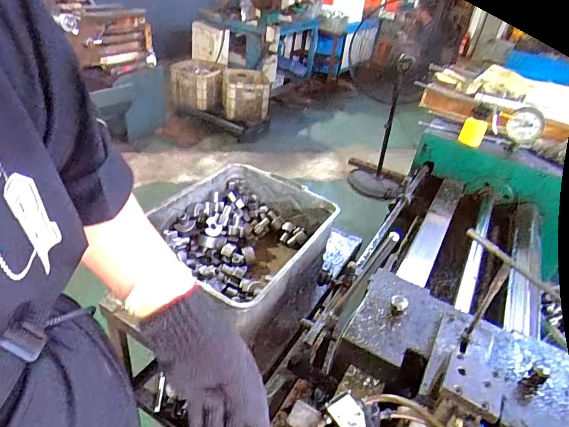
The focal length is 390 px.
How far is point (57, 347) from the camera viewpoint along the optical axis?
282 millimetres

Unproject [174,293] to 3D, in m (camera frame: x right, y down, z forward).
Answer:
(-0.105, 0.076, 0.376)

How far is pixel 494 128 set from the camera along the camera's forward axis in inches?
47.15

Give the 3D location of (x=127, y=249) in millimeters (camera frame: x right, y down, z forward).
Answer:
(-148, 34, 372)

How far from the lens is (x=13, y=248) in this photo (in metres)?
0.223

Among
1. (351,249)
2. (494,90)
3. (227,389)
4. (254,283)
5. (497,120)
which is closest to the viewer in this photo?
(227,389)

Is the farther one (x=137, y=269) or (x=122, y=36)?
(x=122, y=36)

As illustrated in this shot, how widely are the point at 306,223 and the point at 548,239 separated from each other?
2.552 ft

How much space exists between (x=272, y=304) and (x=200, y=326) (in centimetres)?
38.6

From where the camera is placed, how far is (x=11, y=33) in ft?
0.804

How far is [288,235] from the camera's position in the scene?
975 millimetres

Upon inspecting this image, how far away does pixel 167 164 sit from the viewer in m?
2.834

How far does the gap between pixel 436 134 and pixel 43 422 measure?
127.1 cm

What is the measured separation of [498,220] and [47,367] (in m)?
1.268

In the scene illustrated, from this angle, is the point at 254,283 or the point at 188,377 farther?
the point at 254,283

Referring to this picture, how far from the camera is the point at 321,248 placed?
92.1cm

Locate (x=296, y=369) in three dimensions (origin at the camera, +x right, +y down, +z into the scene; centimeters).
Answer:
(2.3, 29.3, 73.9)

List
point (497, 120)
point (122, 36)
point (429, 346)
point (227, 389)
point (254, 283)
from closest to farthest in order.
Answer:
point (227, 389)
point (429, 346)
point (254, 283)
point (497, 120)
point (122, 36)

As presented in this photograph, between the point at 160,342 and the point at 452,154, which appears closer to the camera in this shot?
the point at 160,342

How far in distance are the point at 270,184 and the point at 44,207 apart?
712 millimetres

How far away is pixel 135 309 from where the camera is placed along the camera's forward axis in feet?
1.219

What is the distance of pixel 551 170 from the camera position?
44.55 inches

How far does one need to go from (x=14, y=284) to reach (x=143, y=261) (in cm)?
15.7
